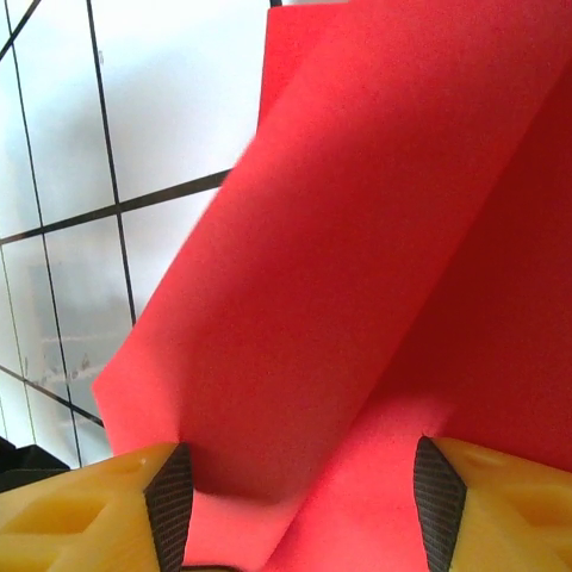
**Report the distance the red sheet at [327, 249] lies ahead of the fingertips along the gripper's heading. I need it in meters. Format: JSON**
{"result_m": 0.011}

